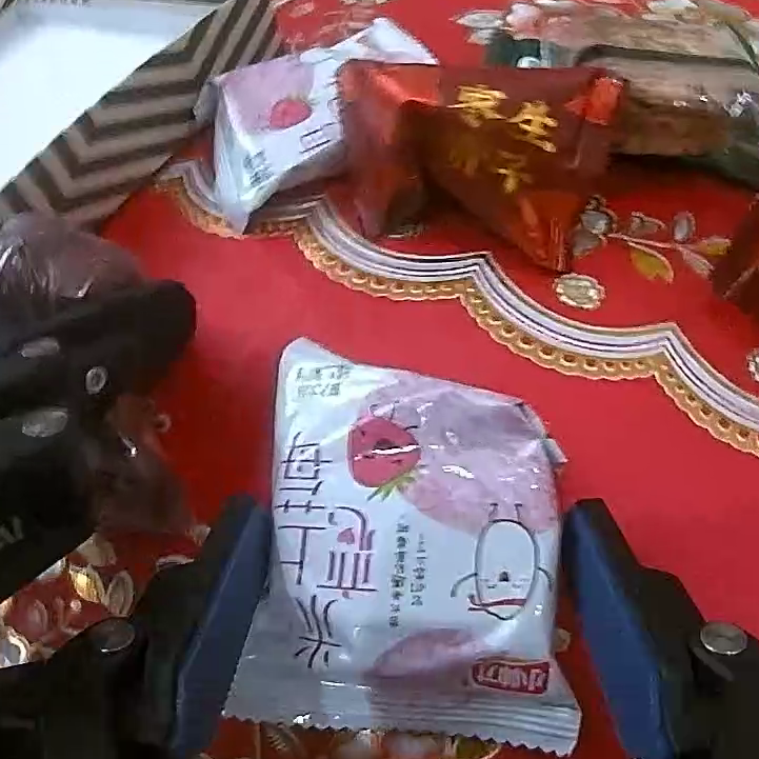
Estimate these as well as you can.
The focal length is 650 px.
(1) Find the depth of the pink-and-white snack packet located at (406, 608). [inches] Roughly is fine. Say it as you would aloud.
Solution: Four inches
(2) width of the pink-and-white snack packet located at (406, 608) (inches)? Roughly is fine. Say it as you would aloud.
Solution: Two inches
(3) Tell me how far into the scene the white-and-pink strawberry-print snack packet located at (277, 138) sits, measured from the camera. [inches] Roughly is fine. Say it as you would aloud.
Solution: Seven inches
